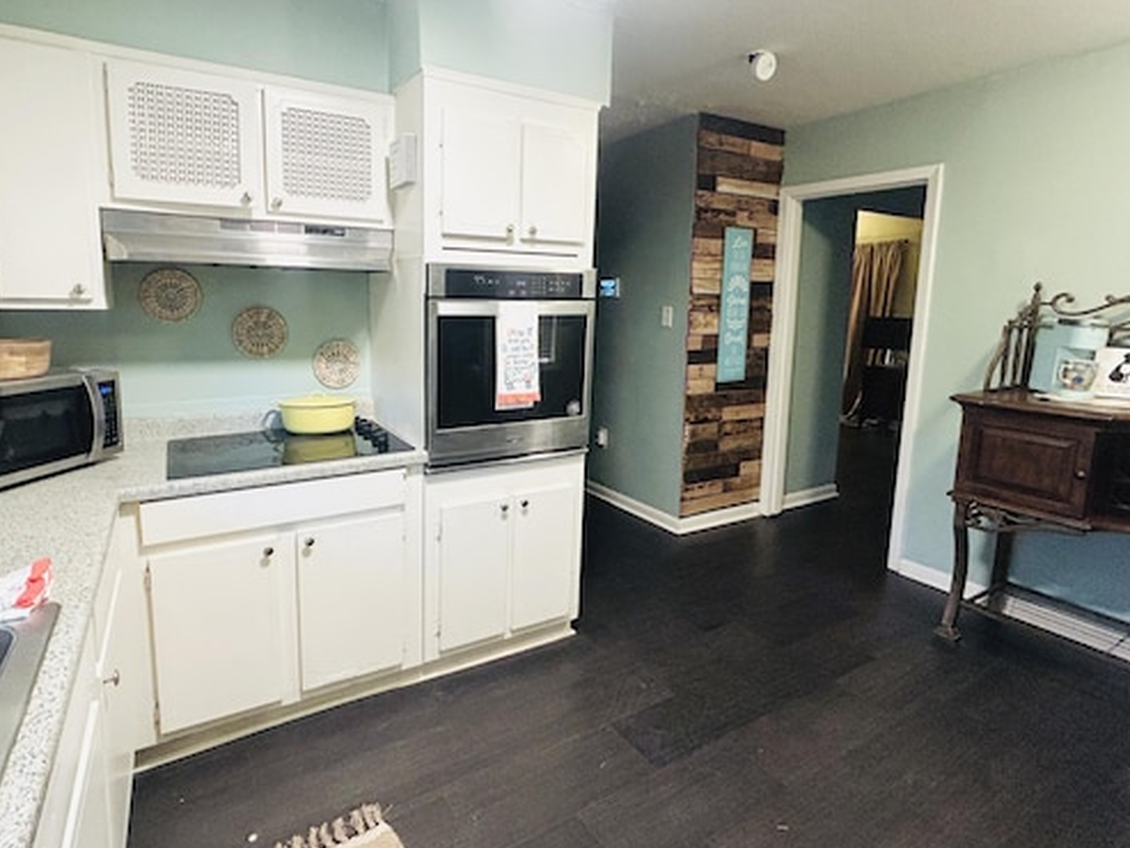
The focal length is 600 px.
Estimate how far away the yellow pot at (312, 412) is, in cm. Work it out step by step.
Edges: (278, 412), (357, 412)
True span ~ 28.5 cm
Apparent span = 357 - 278 = 79 px
Depth = focal length * true span / apparent span = 600 * 28.5 / 79 = 216.5 cm
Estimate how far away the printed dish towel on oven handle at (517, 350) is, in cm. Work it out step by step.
Edges: (518, 302), (517, 410)
True span ~ 38.5 cm
Apparent span = sqrt((518 - 517)**2 + (410 - 302)**2) = 108 px
Depth = focal length * true span / apparent span = 600 * 38.5 / 108 = 213.9 cm
